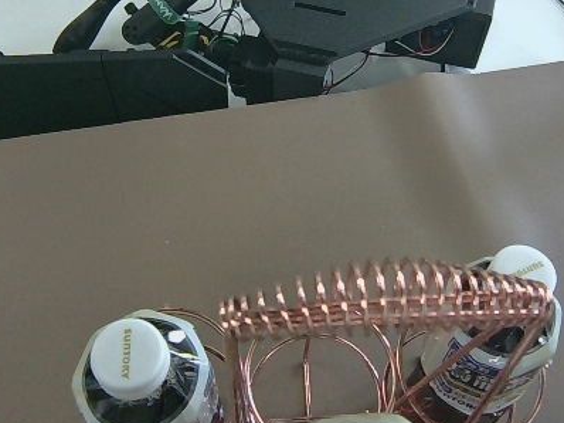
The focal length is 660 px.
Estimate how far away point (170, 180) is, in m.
0.58
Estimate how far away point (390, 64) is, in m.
0.75
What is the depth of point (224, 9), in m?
0.77
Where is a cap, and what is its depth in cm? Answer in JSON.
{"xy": [129, 352], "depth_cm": 32.3}
